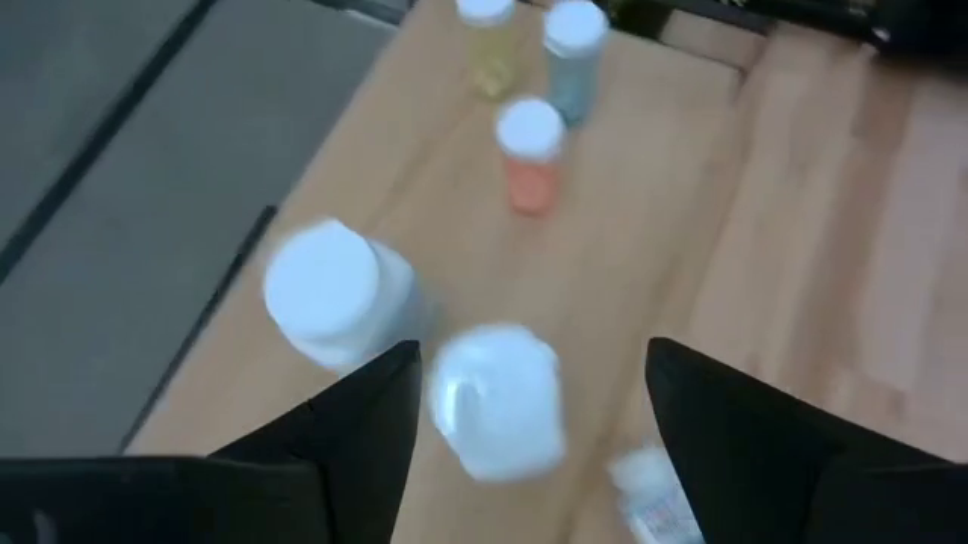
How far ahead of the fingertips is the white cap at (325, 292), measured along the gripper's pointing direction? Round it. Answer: It's 2 inches.
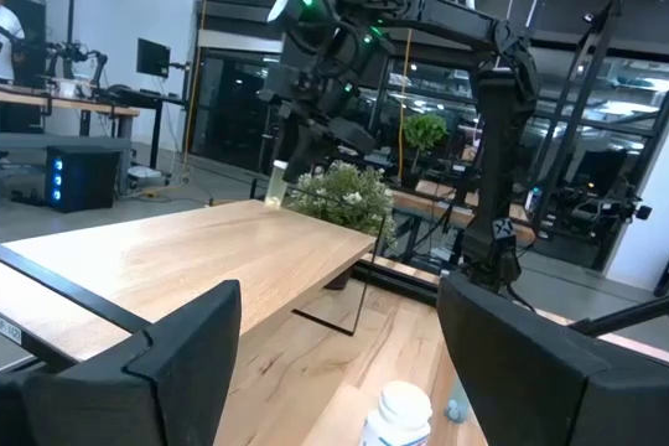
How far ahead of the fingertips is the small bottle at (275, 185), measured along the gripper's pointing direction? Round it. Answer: It's 16 inches.
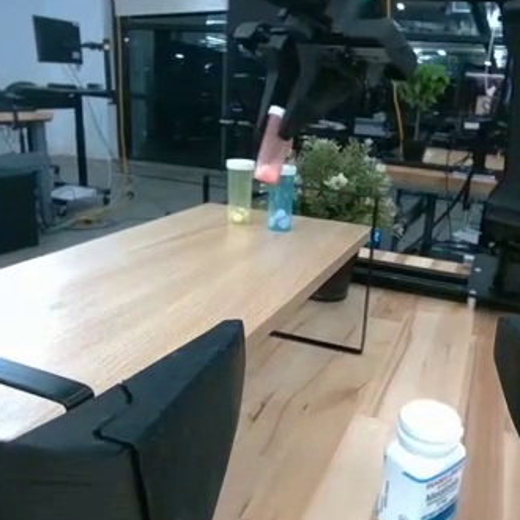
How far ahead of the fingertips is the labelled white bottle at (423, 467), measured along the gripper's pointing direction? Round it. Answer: It's 6 inches.
